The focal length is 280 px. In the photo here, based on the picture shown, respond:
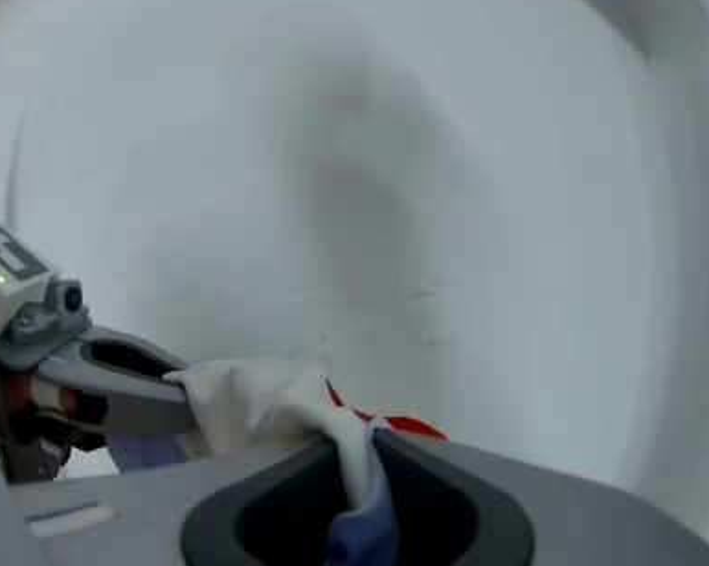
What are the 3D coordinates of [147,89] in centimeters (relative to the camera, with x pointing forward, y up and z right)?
(39.5, 36.2, -38.6)

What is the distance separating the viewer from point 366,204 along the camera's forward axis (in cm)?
39.5

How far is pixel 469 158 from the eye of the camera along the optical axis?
38.4 cm

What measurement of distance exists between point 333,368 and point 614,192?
1.893ft

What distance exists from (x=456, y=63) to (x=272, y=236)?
408 millimetres

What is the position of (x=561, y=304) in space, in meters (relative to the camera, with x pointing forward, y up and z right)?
(0.390, -0.033, 0.338)

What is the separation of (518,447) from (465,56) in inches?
26.98

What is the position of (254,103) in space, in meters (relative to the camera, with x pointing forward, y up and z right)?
(0.391, 0.285, -0.161)

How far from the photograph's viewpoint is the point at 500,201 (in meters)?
0.386

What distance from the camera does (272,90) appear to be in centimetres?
38.9

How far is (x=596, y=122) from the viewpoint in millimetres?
366

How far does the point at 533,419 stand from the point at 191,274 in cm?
62.2

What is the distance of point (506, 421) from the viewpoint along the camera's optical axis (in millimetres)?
404

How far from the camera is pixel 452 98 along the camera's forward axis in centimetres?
37.9

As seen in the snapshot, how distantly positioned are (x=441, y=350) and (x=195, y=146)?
508 millimetres

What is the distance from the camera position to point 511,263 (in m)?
0.391

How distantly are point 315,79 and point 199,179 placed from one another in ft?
0.785

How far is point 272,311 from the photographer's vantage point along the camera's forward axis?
407 millimetres
